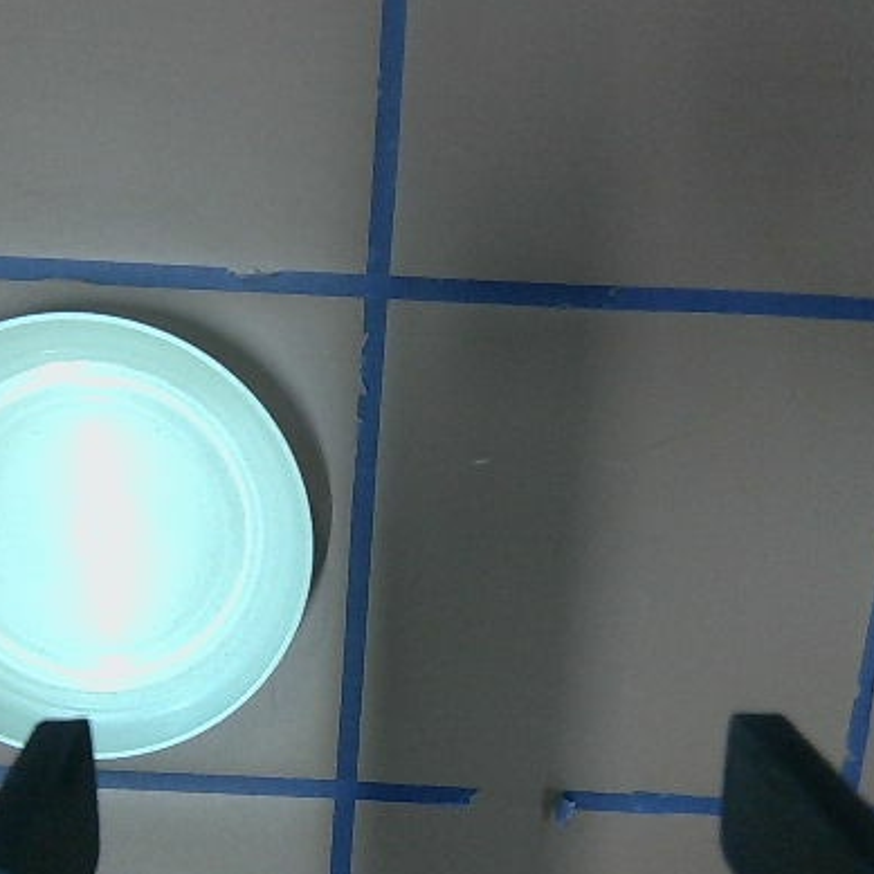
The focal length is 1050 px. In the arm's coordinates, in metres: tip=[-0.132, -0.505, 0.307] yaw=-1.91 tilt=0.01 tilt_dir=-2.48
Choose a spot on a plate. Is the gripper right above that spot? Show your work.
Plate: pixel (82, 538)
Spot straight below the gripper: (369, 431)
Error right in the image ≈ -0.127 m
Error up in the image ≈ -0.046 m
Image right, in the arm's axes = (cos(yaw), sin(yaw)) = (cos(-1.91), sin(-1.91)) = (-0.333, -0.943)
Image up, in the arm's axes = (-sin(yaw), cos(yaw)) = (0.943, -0.333)
Move = error right × image right + error up × image up = -0.127 × (-0.333, -0.943) + (-0.046) × (0.943, -0.333) = (-0.001, 0.135) m
New position = tip + move = (-0.132, -0.505) + (-0.001, 0.135) = (-0.133, -0.370) m
Length of the move = √((-0.001)² + 0.135²) = 0.135 m
Lined up (within 0.02 m)? 0.135 ≥ 0.02, so no
